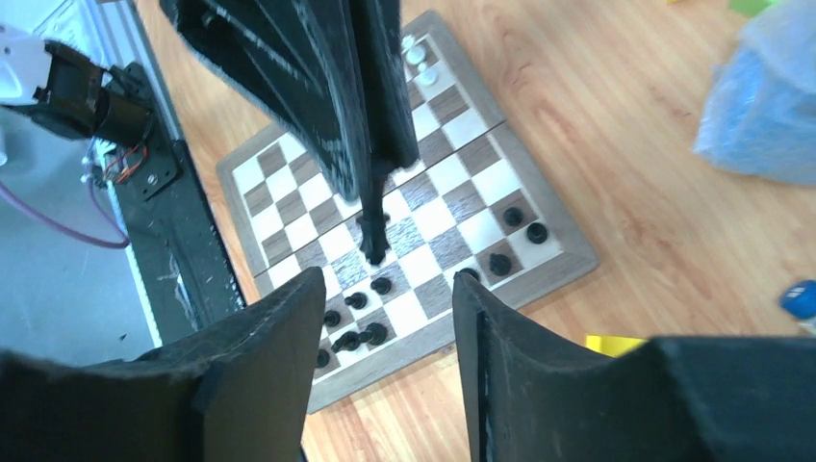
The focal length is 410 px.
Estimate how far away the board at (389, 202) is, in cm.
39.5
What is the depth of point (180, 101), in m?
0.53
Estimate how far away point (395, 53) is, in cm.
12.3
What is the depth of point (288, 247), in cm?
41.1
